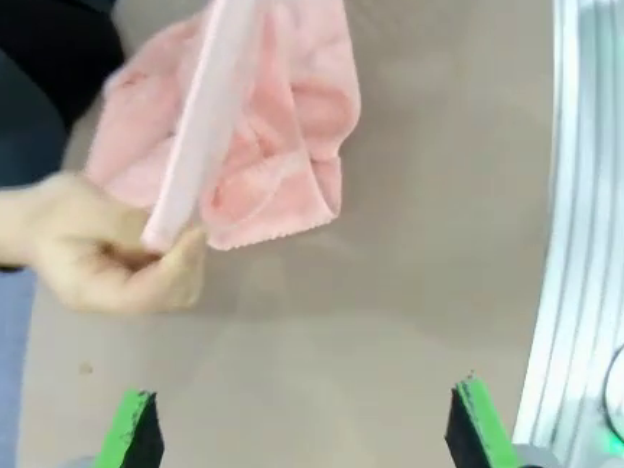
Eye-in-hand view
farthest of the point at (x=165, y=325) and the point at (x=562, y=109):
The point at (x=562, y=109)
nearer of the point at (x=249, y=447) and the point at (x=64, y=163):
The point at (x=249, y=447)
the point at (x=148, y=126)/the point at (x=520, y=285) closer to camera:
The point at (x=520, y=285)
distance camera to the point at (x=332, y=241):
56.3 cm
